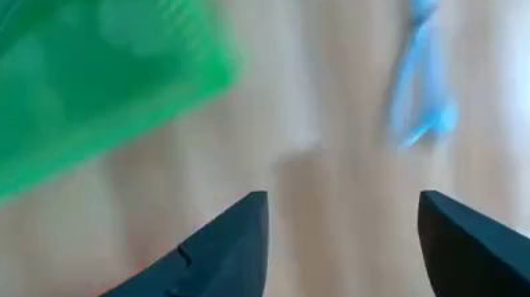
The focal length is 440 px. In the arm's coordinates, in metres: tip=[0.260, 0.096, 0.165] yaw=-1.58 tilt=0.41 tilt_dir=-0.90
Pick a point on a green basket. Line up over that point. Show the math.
Green basket: pixel (108, 56)
Spot straight below the gripper: (234, 133)
Offset right in the picture ≈ -0.072 m
Offset up in the picture ≈ 0.047 m
Picture right, in the arm's axes = (cos(yaw), sin(yaw)) = (cos(-1.58), sin(-1.58)) = (-0.009, -1.000)
Picture up, in the arm's axes = (-sin(yaw), cos(yaw)) = (1.000, -0.009)
Move = offset right × picture right + offset up × picture up = -0.072 × (-0.009, -1.000) + 0.047 × (1.000, -0.009) = (0.048, 0.072) m
New position = tip + move = (0.260, 0.096) + (0.048, 0.072) = (0.308, 0.168) m
Distance to move = √(0.048² + 0.072²) = 0.087 m
Lined up already (within 0.02 m)? 0.087 ≥ 0.02, so no
